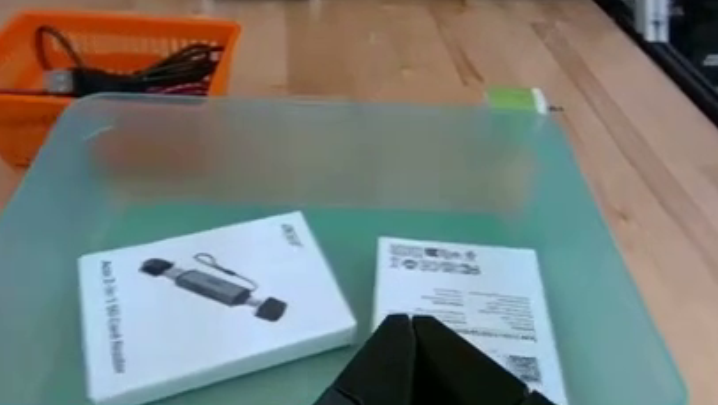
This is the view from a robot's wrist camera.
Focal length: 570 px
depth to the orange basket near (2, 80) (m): 0.349
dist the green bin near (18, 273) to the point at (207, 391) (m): 0.091
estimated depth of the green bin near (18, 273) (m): 0.225
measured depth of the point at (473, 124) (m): 0.312
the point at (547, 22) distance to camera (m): 0.574
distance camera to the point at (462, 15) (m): 0.572
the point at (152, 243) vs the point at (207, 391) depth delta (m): 0.046
